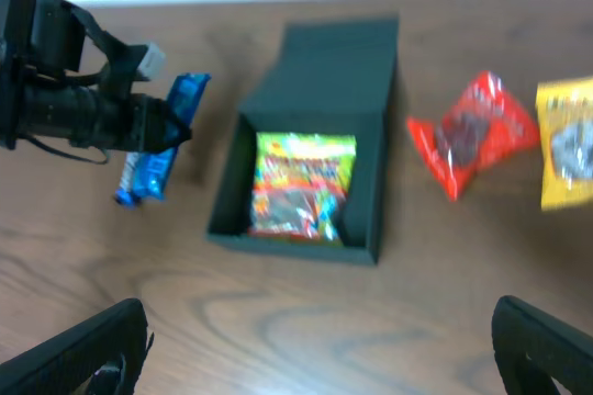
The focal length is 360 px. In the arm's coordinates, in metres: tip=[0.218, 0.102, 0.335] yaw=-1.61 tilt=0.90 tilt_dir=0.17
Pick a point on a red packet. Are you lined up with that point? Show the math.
Red packet: pixel (487, 130)
Spot straight below the gripper: (393, 355)
Gap right in the picture ≈ 0.135 m
Gap up in the picture ≈ 0.248 m
Picture right, in the arm's axes = (cos(yaw), sin(yaw)) = (cos(-1.61), sin(-1.61)) = (-0.039, -0.999)
Picture up, in the arm's axes = (-sin(yaw), cos(yaw)) = (0.999, -0.039)
Move = gap right × picture right + gap up × picture up = 0.135 × (-0.039, -0.999) + 0.248 × (0.999, -0.039) = (0.242, -0.145) m
New position = tip + move = (0.218, 0.102) + (0.242, -0.145) = (0.460, -0.043) m
Length of the move = √(0.242² + (-0.145)²) = 0.282 m
Lined up (within 0.02 m)? 0.282 ≥ 0.02, so no
